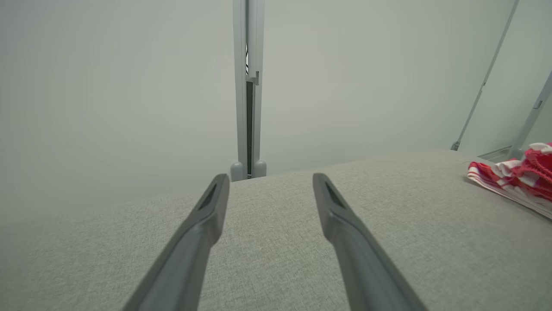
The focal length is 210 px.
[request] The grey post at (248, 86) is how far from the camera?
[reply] Maybe 59.3 cm.
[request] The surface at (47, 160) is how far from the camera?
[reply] Maybe 47.6 cm.
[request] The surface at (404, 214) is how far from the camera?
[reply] Maybe 26.8 cm.
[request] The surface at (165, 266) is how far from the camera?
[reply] Maybe 5.8 cm.
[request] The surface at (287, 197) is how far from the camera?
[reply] Maybe 30.2 cm.
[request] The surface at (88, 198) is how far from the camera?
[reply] Maybe 55.1 cm.
